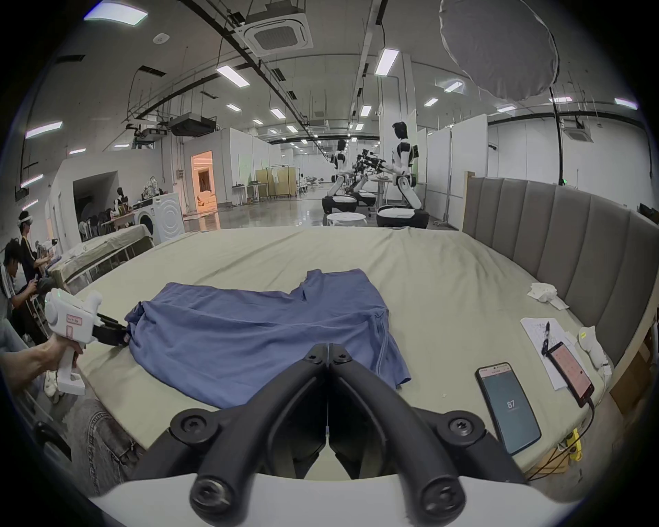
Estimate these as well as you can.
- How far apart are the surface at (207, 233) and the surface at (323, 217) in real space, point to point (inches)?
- 116.0 in
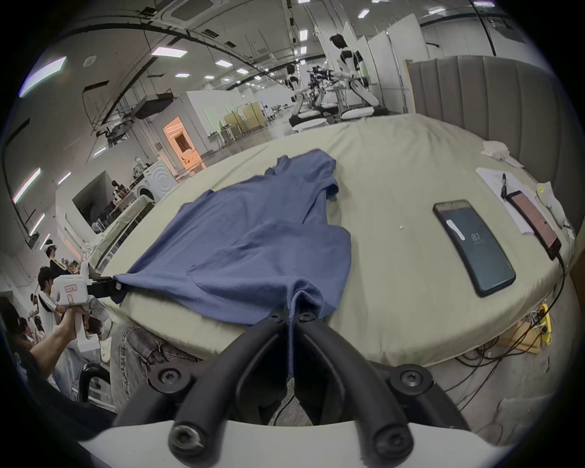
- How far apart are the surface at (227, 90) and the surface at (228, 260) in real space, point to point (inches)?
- 349.5 in
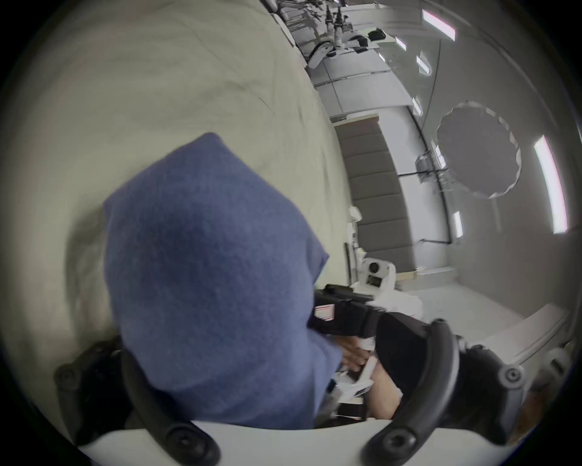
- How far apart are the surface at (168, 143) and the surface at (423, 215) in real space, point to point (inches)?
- 302.8 in
